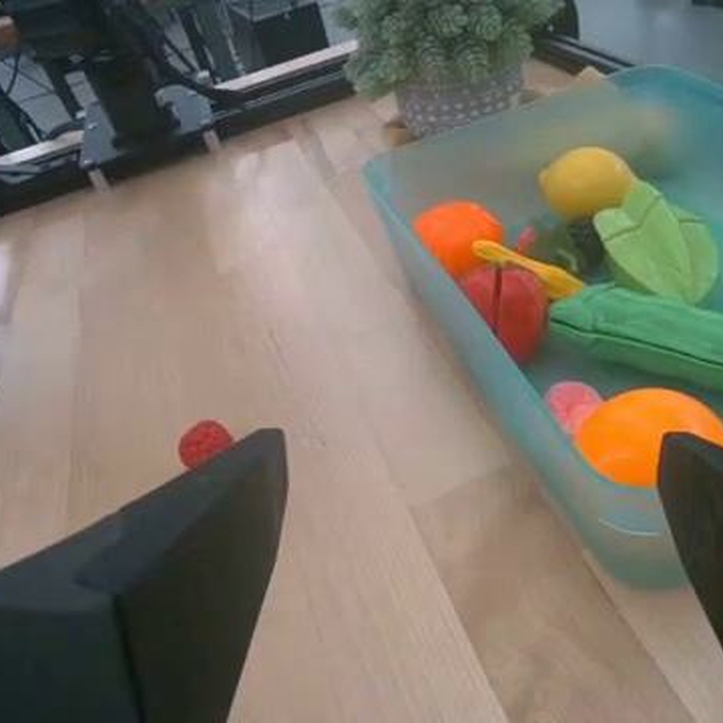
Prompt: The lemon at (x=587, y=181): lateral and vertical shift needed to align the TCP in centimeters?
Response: Right by 8 cm / up by 2 cm.

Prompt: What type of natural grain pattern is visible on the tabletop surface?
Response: Wood

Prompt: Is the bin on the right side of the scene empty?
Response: No

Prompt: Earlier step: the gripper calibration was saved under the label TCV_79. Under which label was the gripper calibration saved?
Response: TCV_79

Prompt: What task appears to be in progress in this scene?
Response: The gripper appears to be sorting toy produce between the table and a bin.

